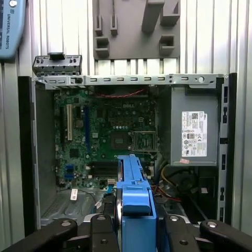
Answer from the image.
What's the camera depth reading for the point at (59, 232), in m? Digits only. 0.095
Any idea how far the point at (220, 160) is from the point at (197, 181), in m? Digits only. 0.176
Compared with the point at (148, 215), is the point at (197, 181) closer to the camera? no
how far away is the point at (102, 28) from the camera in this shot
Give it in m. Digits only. 0.493
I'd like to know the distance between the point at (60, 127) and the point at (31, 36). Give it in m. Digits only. 0.240
